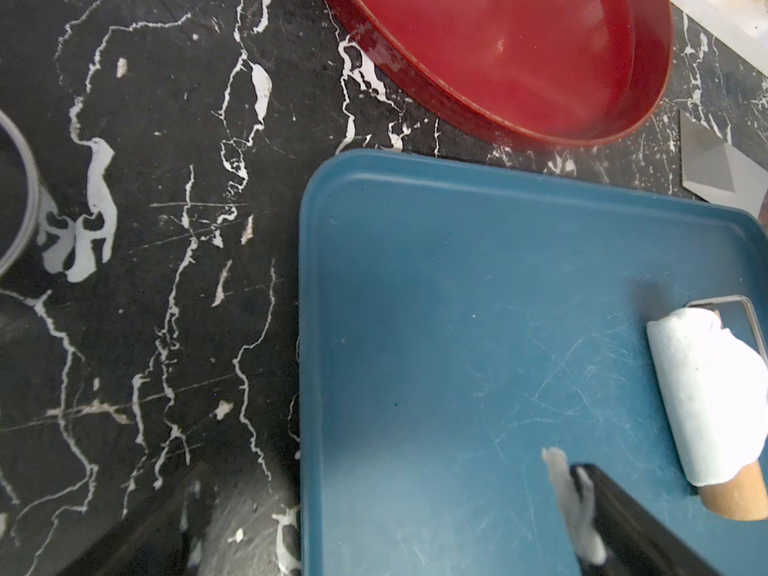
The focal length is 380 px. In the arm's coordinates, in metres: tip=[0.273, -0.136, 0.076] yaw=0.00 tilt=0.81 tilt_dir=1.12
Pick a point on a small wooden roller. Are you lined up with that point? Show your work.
Small wooden roller: pixel (735, 493)
Going straight down, the gripper lands at: (327, 441)
Offset right in the picture ≈ 0.229 m
Offset up in the picture ≈ -0.039 m
Picture right, in the arm's axes = (cos(yaw), sin(yaw)) = (cos(0.00), sin(0.00)) = (1.000, 0.000)
Picture up, in the arm's axes = (-sin(yaw), cos(yaw)) = (0.000, 1.000)
Move = offset right × picture right + offset up × picture up = 0.229 × (1.000, 0.000) + (-0.039) × (0.000, 1.000) = (0.229, -0.039) m
Goal = tip + move = (0.273, -0.136) + (0.229, -0.039) = (0.502, -0.175) m
Distance to move = √(0.229² + (-0.039)²) = 0.232 m
Lined up (within 0.02 m)? 0.232 ≥ 0.02, so no
